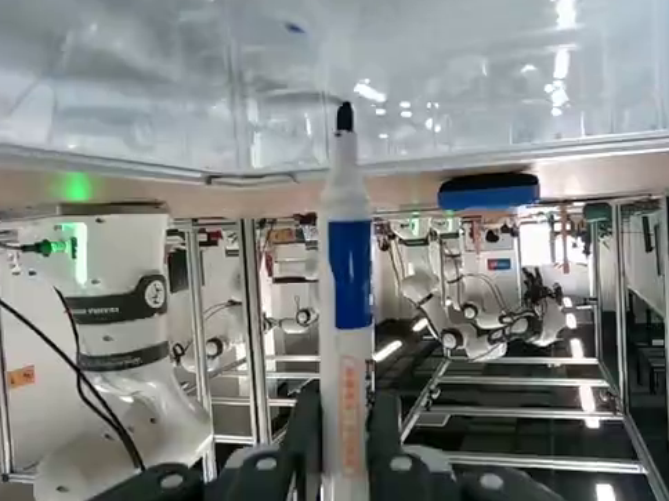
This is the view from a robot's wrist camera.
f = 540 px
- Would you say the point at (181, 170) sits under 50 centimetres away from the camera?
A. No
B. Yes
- B. Yes
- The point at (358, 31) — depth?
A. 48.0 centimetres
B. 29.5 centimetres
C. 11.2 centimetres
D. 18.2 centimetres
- C. 11.2 centimetres
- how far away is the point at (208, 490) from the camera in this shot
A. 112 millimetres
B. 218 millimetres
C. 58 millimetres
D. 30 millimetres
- A. 112 millimetres
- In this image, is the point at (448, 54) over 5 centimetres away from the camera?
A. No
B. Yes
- B. Yes
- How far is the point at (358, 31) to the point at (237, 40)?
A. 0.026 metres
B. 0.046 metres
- A. 0.026 metres
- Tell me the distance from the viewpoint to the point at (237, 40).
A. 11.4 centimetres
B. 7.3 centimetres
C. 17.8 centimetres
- A. 11.4 centimetres
